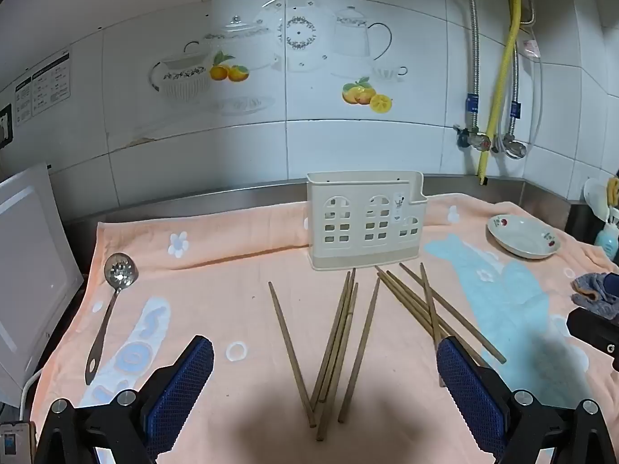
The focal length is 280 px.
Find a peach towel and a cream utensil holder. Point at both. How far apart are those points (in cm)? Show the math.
Peach towel: pixel (241, 456), depth ≈ 18.8 cm
Cream utensil holder: pixel (365, 220), depth ≈ 40.6 cm
Gap in the image plane ≈ 26.5 cm
Depth gap = 40.6 − 18.8 = 21.8 cm
Straight-line distance = √(gap in the image plane² + depth gap²) = √(26.5² + 21.8²) = 34.3 cm
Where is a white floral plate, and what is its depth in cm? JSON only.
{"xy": [523, 236], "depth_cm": 52.5}
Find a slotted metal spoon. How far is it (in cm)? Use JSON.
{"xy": [115, 294], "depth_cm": 36.9}
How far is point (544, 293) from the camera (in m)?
0.365
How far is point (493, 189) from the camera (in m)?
0.582
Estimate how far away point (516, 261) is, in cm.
45.8
